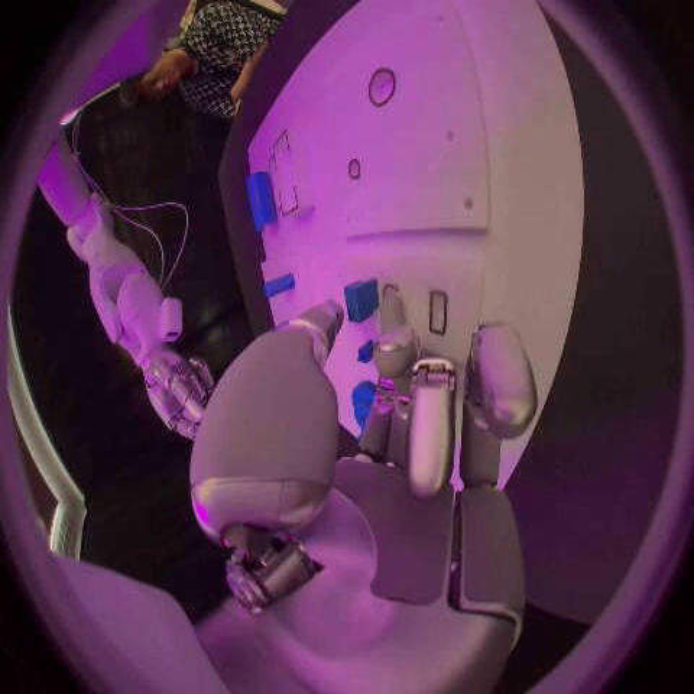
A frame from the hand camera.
the depth at point (360, 376)?
(a) 6.1 inches
(b) 8.6 inches
-> b
What's the camera depth reading for point (476, 258)?
(a) 7.3 inches
(b) 3.6 inches
-> b
What's the depth of point (393, 174) in this frame?
(a) 4.0 inches
(b) 23.2 inches
(c) 7.2 inches
(d) 12.9 inches
-> a
For my depth test, please say which of point (265, 178) and point (336, 216) is the farther object.
(a) point (336, 216)
(b) point (265, 178)
-> b
